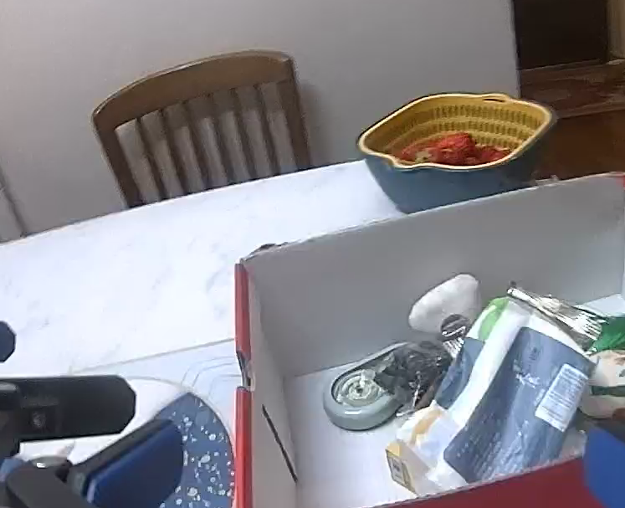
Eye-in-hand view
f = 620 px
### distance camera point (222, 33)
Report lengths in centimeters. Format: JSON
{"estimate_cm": 131.0}

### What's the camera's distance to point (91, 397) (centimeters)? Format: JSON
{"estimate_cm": 18.8}

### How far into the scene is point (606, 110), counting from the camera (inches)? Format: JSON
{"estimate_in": 99.2}

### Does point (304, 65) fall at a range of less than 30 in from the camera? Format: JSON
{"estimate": false}

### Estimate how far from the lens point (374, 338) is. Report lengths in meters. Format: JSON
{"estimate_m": 0.450}

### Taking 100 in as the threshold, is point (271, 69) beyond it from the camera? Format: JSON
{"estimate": false}

